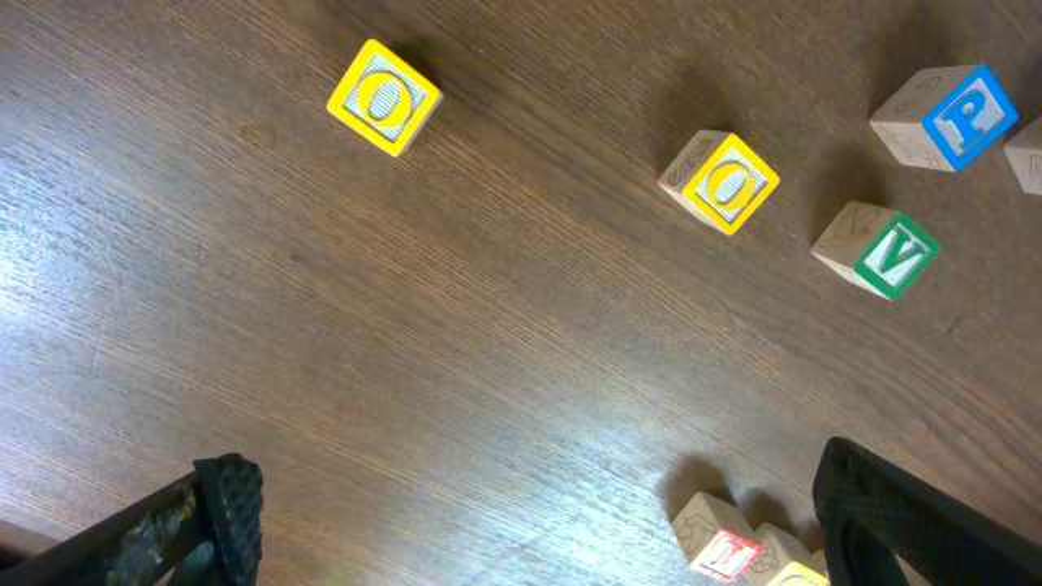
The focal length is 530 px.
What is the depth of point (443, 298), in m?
0.250
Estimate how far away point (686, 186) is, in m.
0.211
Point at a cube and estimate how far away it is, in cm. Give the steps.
Position in the image: (950, 113)
Edges: (910, 78), (979, 154)
Apparent size = sqrt((979 - 910)^2 + (154 - 78)^2) = 103 px
Physical size ≈ 4.3 cm
Depth = focal length * physical size / apparent size = 530 * 4.3 / 103 = 22.1 cm
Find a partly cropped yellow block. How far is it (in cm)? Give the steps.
Position in the image: (385, 98)
Edges: (347, 72), (423, 126)
Apparent size = sqrt((423 - 347)^2 + (126 - 72)^2) = 93 px
Physical size ≈ 3.2 cm
Depth = focal length * physical size / apparent size = 530 * 3.2 / 93 = 18.2 cm
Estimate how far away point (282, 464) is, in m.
0.273
